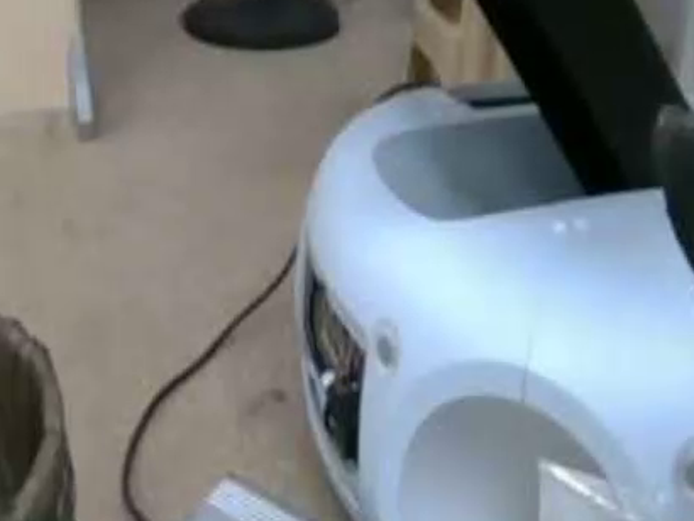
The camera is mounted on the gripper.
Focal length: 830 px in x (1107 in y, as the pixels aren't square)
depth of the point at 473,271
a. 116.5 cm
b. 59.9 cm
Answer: b
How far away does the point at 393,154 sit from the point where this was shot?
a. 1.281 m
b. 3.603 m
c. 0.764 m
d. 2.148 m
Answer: c
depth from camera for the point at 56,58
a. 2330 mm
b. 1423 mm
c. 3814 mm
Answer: b
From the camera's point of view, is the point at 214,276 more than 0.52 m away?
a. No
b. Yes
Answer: b
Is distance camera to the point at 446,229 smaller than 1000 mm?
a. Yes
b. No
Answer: a
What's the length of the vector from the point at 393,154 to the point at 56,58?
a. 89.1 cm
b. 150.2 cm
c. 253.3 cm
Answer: a
